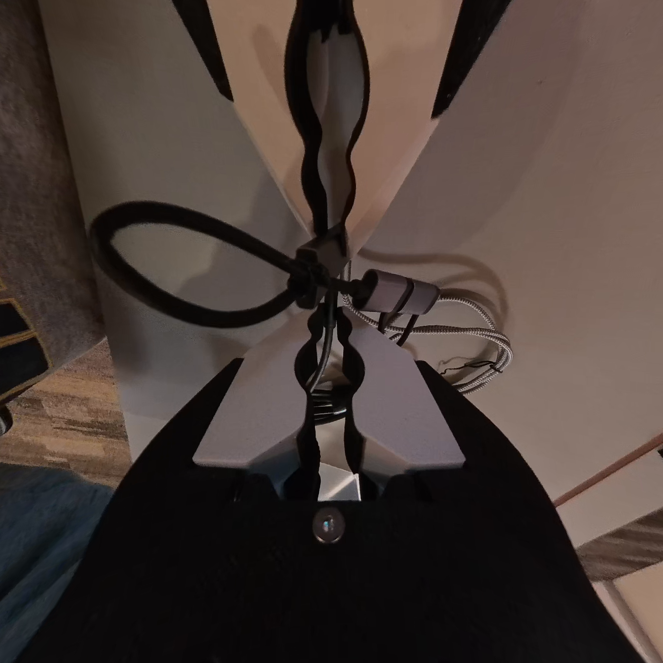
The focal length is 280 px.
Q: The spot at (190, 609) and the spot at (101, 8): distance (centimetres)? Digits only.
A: 22.3
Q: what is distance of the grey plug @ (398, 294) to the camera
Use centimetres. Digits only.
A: 11.3
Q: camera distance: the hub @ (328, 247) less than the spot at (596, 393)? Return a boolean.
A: true
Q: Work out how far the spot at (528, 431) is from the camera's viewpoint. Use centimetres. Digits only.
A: 31.6
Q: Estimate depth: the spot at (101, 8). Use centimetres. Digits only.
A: 12.6
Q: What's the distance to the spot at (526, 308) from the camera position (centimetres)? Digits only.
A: 22.2
